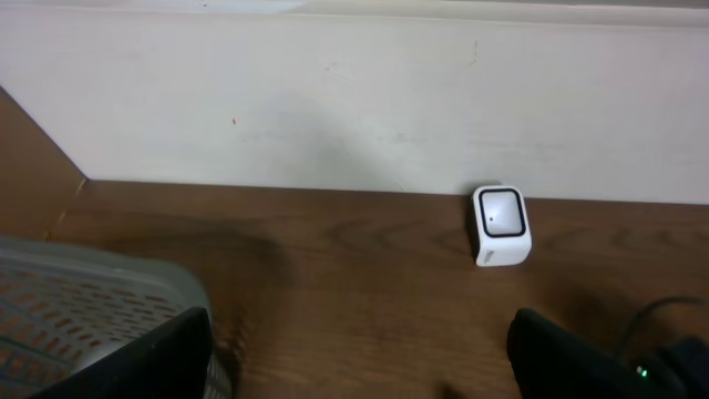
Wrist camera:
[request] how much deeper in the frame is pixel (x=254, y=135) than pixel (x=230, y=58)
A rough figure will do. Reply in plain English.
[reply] Subtracting the depth of pixel (x=230, y=58) from that of pixel (x=254, y=135) gives 12 cm.
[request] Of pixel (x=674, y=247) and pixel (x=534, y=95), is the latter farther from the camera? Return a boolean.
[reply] false
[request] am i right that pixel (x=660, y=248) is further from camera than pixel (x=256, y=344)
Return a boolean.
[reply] true
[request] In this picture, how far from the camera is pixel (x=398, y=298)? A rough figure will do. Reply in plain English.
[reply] Pixel (x=398, y=298) is at a depth of 60 cm.
